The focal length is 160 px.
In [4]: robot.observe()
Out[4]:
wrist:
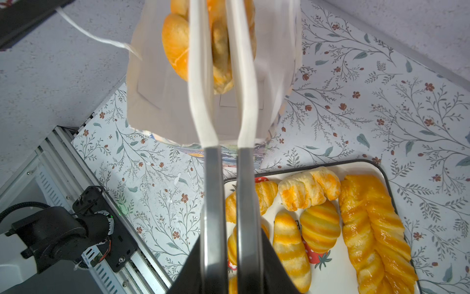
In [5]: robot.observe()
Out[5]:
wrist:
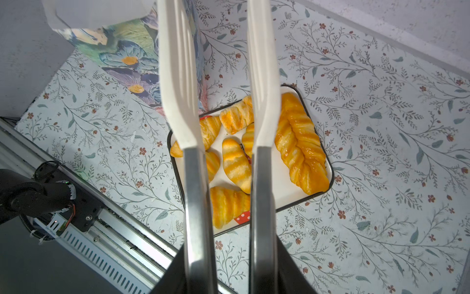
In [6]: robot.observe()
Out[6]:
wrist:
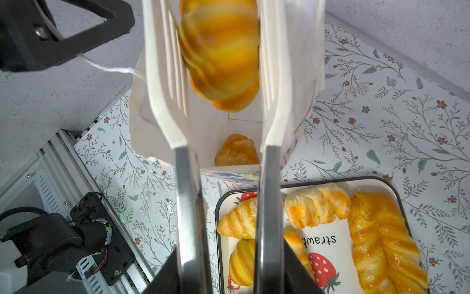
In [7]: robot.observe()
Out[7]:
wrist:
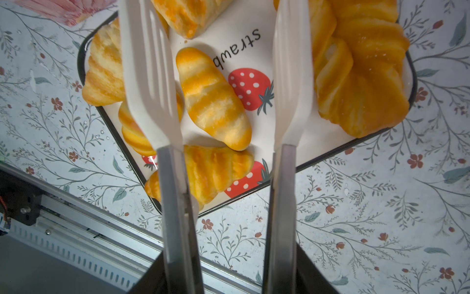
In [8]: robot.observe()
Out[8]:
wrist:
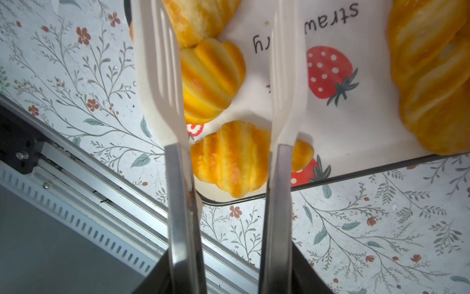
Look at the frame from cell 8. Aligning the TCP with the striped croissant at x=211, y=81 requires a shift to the left.
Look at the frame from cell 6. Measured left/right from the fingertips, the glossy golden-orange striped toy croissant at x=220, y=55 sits 0.5 cm left.
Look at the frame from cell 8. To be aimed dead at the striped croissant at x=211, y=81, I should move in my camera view up.
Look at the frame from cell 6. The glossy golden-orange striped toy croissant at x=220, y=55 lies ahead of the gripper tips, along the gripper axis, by 3.8 cm.
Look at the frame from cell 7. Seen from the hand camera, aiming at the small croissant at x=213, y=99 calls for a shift up.
